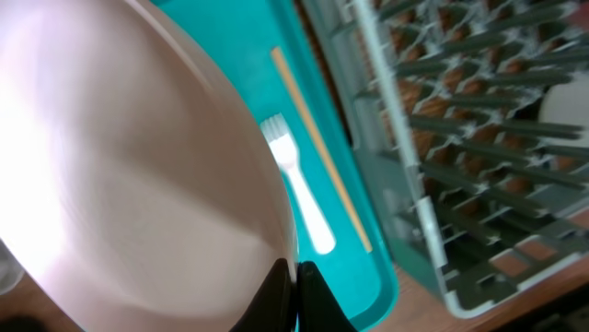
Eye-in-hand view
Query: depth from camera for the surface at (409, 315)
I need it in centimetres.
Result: Approx. 38.6 cm
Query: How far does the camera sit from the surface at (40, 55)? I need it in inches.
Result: Approx. 4.6 in
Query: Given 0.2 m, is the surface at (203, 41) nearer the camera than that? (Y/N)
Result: N
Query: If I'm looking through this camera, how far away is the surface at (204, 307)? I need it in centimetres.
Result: Approx. 13.3 cm
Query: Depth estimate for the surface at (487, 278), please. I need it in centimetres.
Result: Approx. 28.8 cm
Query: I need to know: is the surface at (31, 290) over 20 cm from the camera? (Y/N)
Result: Y
